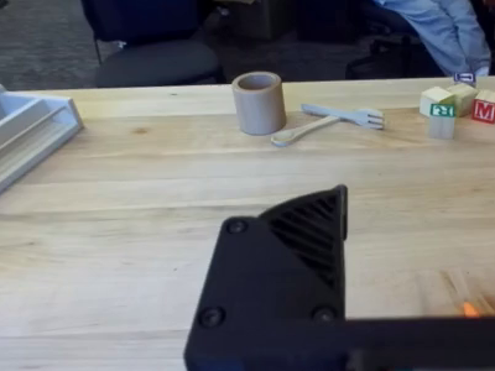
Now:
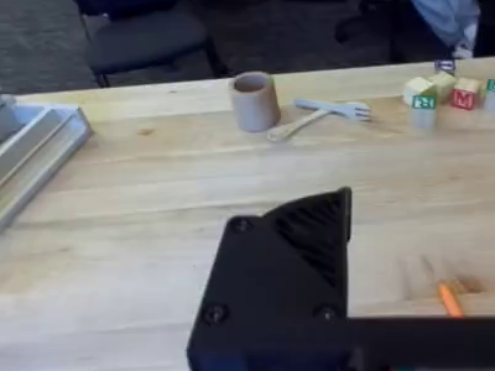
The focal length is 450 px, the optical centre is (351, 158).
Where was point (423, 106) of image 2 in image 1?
[442, 114]
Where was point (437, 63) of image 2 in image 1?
[456, 76]
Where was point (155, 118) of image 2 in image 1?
[152, 117]
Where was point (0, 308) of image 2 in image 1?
out of view
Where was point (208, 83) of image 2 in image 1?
[211, 88]
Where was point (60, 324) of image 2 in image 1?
[10, 327]
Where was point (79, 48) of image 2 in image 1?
[91, 76]
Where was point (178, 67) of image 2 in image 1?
hidden
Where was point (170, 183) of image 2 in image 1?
[159, 181]
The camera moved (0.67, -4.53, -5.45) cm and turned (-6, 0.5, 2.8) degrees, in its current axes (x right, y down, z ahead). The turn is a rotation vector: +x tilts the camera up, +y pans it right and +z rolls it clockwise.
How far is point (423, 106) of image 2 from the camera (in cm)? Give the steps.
Match in image 1: (442, 114)
Lens distortion: small
Corrected for the turn = (442, 114) rotated by (6, -0.5, -2.8) degrees = (436, 61)
Disparity in y = 61 - 106 = -45 px
Pixels from centre = 61 - 158 = -97 px
Depth = (focal length × move down - pixels from centre × move ahead) / disparity = (450 × (-4.53) - (-97) × (-5.45)) / (-45) = (-2038.5 - 528.65) / (-45) = -2567.15 / (-45) = 57.0 cm
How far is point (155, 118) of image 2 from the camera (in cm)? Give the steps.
Match in image 1: (152, 117)
Lens distortion: small
Corrected for the turn = (152, 117) rotated by (6, -0.5, -2.8) degrees = (141, 79)
Disparity in y = 79 - 118 = -39 px
Pixels from centre = 79 - 158 = -79 px
Depth = (focal length × move down - pixels from centre × move ahead) / disparity = (450 × (-4.53) - (-79) × (-5.45)) / (-39) = (-2038.5 - 430.55) / (-39) = -2469.05 / (-39) = 63.3 cm
